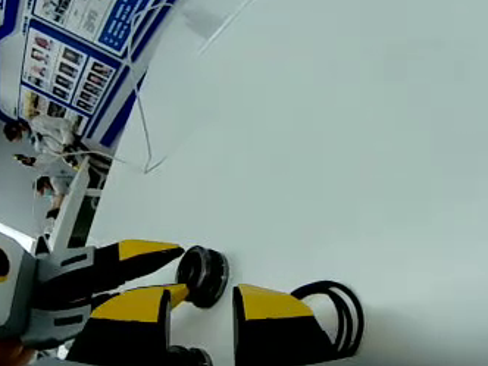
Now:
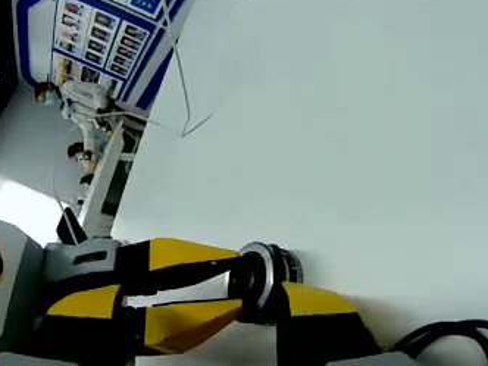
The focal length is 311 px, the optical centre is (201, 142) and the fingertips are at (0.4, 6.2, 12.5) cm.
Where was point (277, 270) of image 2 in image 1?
[210, 264]
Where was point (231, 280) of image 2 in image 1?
[179, 271]
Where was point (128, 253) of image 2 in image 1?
[103, 253]
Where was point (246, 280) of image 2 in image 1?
[188, 271]
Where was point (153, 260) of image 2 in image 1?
[122, 255]
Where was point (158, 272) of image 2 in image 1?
[125, 261]
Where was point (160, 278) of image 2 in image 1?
[128, 267]
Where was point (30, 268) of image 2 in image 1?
[27, 269]
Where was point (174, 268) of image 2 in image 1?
[136, 257]
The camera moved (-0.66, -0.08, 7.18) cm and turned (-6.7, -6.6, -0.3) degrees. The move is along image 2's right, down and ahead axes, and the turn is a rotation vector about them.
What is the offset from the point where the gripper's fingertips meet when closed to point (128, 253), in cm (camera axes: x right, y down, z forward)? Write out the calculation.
Match in image 1: (103, 253)
Lens distortion: too large to triangulate
Depth by eye ≈ 16.2 cm
Right of the camera ≈ -4.0 cm
Down from the camera ≈ 6.2 cm
From the fingertips = (right, down, depth) − fingertips = (-4.0, 6.2, 16.2) − (0.4, 6.2, 12.5) = (-4.4, 0.0, 3.7) cm
Would closing now pinch that exact spot? no
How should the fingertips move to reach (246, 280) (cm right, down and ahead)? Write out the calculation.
Match in image 1: (188, 271)
Lens distortion: large, but it mostly cancels out here
Without the rotation = (188, 271) rotated by (6.7, 6.6, 0.3) degrees = (223, 230)
Shift in y = 230 − 280 = -50 px
Pixels from centre = 230 − 142 = 88 px
Depth = (focal length × move down − pixels from centre × move ahead) ÷ shift = (311 × (-0.08) − 88 × 7.18) ÷ (-50) = (-24.88 − 631.84) ÷ (-50) = -656.72 ÷ (-50) = 13.1 cm
Right of the camera ≈ 2.0 cm
Down from the camera ≈ 6.3 cm
From the fingertips = (right, down, depth) − fingertips = (2.0, 6.3, 13.1) − (0.4, 6.2, 12.5) = (1.6, 0.1, 0.6) cm
Would closing now pinch that exact spot? maybe
